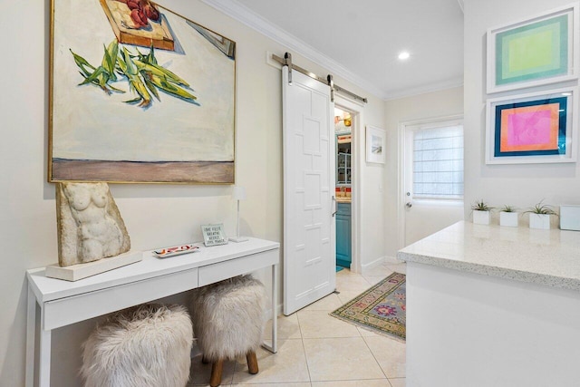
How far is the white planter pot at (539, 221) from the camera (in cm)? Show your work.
Edges: (528, 221), (550, 221)
Physical span ≈ 12.2 cm
Apparent span = 550 − 528 = 22 px
Focal length ≈ 280 px
Distance from the camera = focal length × physical span / apparent span = 280 × 12.2 / 22 = 155.3 cm
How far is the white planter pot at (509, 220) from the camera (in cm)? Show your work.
Edges: (499, 219), (518, 219)
Physical span ≈ 11.4 cm
Apparent span = 518 − 499 = 19 px
Distance from the camera = focal length × physical span / apparent span = 280 × 11.4 / 19 = 168.0 cm
